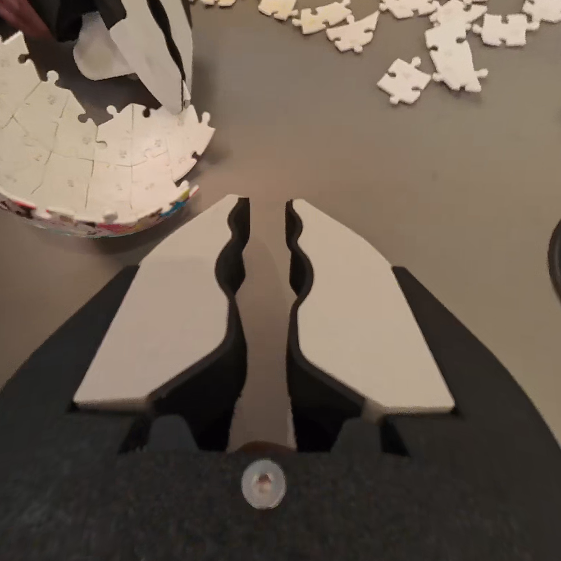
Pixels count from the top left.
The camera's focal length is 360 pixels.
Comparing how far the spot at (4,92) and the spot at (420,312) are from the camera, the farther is the spot at (4,92).
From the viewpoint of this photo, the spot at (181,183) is 0.219 m away.
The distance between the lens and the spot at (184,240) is 0.100 m.
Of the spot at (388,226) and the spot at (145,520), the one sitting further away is the spot at (388,226).
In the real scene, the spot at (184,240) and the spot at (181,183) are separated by 0.134 m, point to point.
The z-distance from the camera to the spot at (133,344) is 0.074 m.
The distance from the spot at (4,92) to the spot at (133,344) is 0.180 m.
